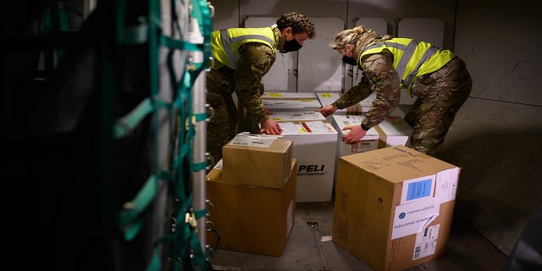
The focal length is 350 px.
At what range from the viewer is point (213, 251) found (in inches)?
52.9

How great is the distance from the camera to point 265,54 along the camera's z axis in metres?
2.52

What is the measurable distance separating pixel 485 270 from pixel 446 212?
1.38ft

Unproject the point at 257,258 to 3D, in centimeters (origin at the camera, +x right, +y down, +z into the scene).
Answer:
(-9, 75, 216)

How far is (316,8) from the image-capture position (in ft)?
11.4

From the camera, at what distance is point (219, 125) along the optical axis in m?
2.88

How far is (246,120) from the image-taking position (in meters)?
3.63

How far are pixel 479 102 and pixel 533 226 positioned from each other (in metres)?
2.32

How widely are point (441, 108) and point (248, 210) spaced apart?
1.58 meters

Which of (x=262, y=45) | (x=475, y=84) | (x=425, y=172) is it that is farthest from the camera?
(x=475, y=84)

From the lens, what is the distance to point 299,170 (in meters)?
2.78

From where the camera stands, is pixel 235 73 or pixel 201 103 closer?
pixel 201 103

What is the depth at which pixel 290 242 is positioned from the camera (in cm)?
234

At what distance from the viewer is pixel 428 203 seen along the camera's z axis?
1966 millimetres

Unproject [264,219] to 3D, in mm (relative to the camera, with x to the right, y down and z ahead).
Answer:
(-38, 506, 2117)

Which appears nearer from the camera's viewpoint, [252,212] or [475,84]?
[252,212]

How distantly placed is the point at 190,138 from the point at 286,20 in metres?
1.77

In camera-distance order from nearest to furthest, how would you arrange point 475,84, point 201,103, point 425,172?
1. point 201,103
2. point 425,172
3. point 475,84

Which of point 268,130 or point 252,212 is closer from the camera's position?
point 252,212

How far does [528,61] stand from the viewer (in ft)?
8.93

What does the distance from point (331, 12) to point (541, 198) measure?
2.33 metres

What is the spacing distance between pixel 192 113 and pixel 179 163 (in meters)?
0.22

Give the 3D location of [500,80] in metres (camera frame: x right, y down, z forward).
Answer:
(1.93, -0.46, 2.96)
